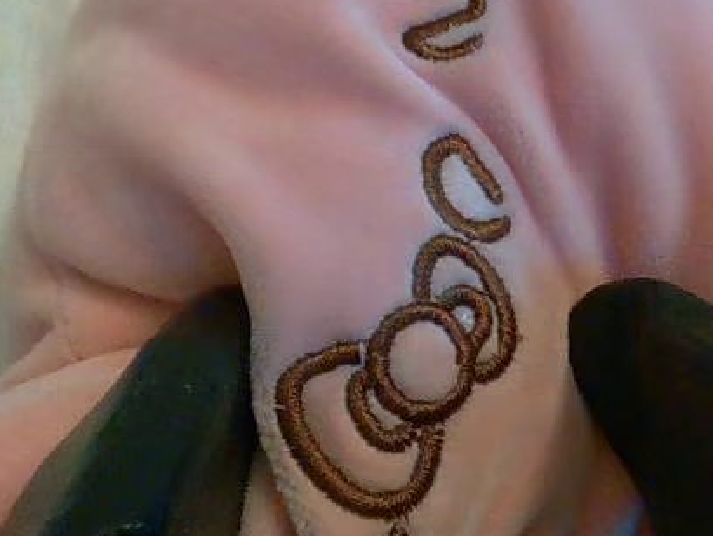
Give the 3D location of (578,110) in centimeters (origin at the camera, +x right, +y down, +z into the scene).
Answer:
(3.2, -2.3, 10.1)

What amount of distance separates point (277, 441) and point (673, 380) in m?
0.04

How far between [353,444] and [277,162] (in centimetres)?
3.7

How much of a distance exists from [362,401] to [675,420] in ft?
0.11

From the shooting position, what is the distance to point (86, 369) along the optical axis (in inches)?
3.43

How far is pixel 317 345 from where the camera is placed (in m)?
0.08

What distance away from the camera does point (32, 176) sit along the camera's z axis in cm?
10.4

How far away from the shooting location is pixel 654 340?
82mm

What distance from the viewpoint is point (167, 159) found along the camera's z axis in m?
0.09

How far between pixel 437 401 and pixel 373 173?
3.1 cm

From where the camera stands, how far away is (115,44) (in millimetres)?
100

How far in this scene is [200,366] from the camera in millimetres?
79

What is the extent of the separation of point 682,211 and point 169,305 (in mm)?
74

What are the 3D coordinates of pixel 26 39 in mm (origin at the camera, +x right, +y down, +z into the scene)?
(-97, -67, 209)

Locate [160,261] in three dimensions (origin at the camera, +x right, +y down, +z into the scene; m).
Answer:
(-0.026, -0.001, 0.097)

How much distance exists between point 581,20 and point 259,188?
0.179 ft

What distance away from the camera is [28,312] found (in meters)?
0.10

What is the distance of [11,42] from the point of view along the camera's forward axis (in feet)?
0.68
